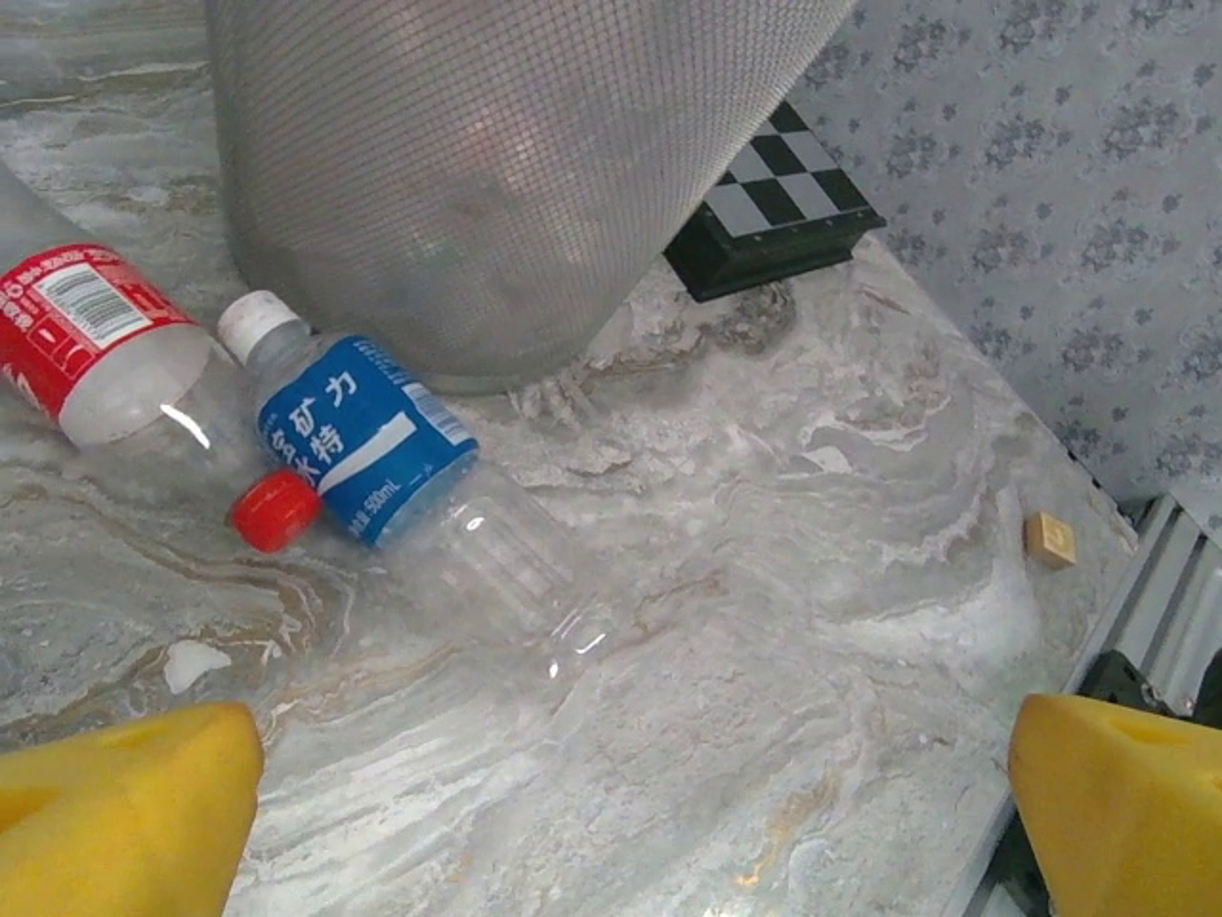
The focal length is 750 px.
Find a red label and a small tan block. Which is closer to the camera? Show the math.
Red label: at (73, 300), depth ≈ 26.2 cm
Small tan block: at (1051, 539), depth ≈ 51.1 cm
Depths: 26.2 < 51.1
Closer to the camera: red label
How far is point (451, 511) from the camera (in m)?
0.350
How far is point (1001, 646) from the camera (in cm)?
46.1
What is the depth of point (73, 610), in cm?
27.1
